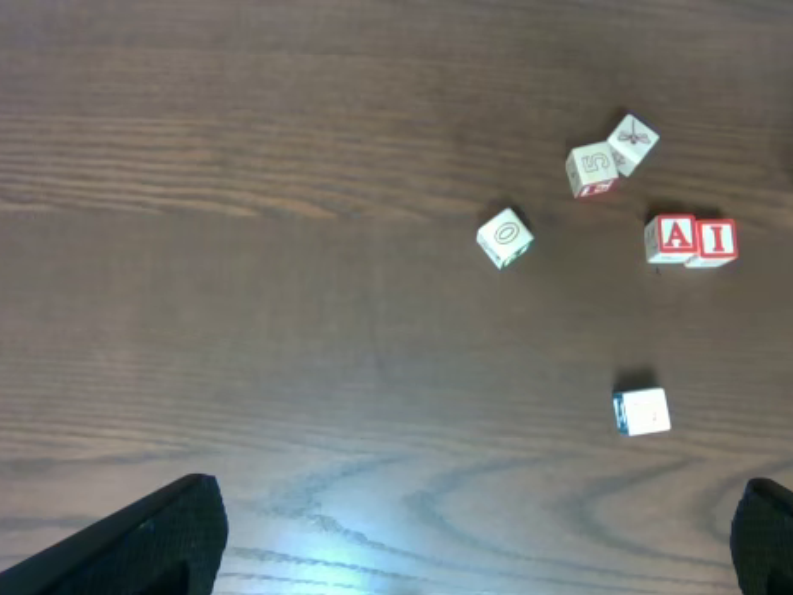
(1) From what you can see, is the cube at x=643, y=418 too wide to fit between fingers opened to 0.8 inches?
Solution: Yes.
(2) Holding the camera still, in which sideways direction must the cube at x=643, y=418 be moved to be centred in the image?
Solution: Left.
